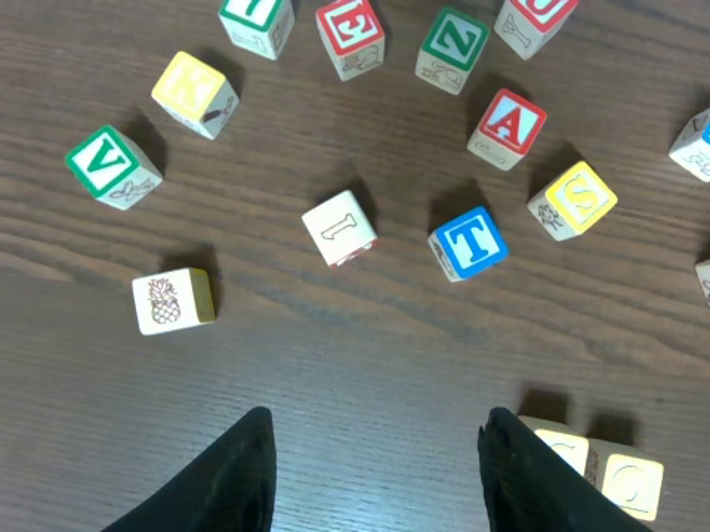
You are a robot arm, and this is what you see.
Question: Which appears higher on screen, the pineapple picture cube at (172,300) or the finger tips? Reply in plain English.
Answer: In the 2D image, the pineapple picture cube at (172,300) appears higher than the finger tips.

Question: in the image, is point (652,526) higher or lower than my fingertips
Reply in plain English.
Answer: In the image, point (652,526) appears lower than the fingertips.

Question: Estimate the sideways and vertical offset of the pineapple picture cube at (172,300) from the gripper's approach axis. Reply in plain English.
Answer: The alignment correction needed for the pineapple picture cube at (172,300) in the gripper's own frame is 10.4 cm to the left and 5.2 cm down.

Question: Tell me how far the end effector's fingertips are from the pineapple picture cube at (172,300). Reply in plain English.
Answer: The pineapple picture cube at (172,300) is 18.4 cm away.

